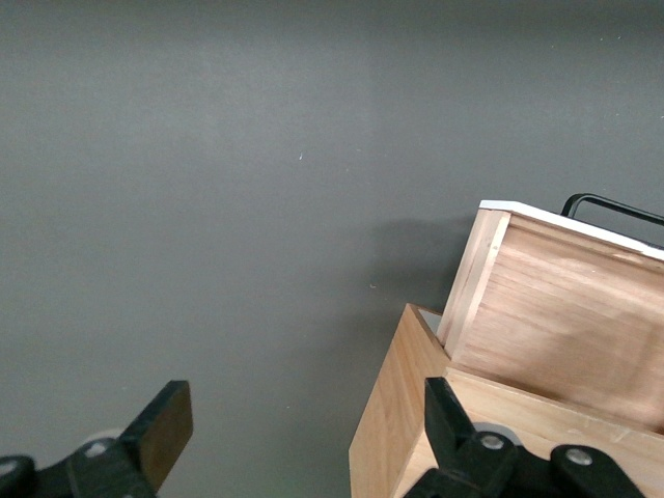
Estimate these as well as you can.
Comparing the surface at <587, 82> with the drawer located at <560, 301>, the nearer to the camera is the drawer located at <560, 301>.
In camera coordinates, the surface at <637, 184> has a depth of 550 mm.
The Euclidean distance from the surface at <49, 455> to the drawer located at <560, 301> measures 773 mm.
The distance from the surface at <637, 184> to the surface at <202, 400> is 700 mm.
The camera is separated from the surface at <202, 400> by 611 mm.
